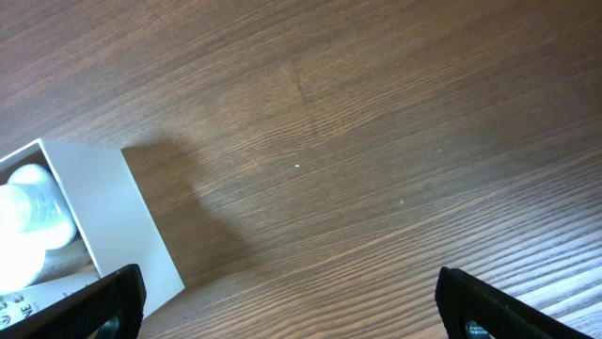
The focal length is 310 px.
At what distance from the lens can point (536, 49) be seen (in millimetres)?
320

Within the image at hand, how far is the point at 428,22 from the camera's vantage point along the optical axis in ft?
1.091

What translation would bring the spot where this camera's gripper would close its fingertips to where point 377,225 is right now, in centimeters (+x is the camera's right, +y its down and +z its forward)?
(8.6, 2.7, 23.6)

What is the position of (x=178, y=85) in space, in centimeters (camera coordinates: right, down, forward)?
(-14.2, -9.9, 36.1)

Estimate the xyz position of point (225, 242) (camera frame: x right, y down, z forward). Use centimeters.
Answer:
(-8.3, 8.4, 34.8)

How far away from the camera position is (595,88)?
312 mm

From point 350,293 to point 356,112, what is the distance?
19.8 centimetres

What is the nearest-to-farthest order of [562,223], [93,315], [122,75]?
[93,315], [562,223], [122,75]

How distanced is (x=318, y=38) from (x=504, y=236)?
0.963 ft

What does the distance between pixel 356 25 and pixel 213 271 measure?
32.2 centimetres

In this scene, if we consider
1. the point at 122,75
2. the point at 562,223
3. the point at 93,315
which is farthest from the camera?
the point at 122,75

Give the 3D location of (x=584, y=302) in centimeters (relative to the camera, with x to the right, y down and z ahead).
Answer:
(29.0, 13.6, 30.7)

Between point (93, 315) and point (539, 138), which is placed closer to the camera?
point (93, 315)

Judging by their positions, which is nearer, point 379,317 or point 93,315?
point 93,315

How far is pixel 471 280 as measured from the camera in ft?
0.264

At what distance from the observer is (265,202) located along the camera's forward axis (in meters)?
0.345

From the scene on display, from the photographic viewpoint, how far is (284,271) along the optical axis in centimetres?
34.0

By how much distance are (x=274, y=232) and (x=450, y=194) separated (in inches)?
7.66

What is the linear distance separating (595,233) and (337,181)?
0.266 m

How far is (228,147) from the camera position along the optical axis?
0.352 m

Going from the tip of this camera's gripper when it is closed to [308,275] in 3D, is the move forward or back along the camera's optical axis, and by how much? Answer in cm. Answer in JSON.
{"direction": "forward", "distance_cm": 24.2}

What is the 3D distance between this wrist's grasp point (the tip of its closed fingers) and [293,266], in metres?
0.255

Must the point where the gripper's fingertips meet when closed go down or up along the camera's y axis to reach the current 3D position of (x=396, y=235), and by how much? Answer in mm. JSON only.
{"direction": "down", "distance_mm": 38}

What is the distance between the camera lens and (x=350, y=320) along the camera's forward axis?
33.0 cm

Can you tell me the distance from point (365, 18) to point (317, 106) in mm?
113

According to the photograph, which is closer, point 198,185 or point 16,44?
point 198,185

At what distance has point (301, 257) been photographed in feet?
1.110
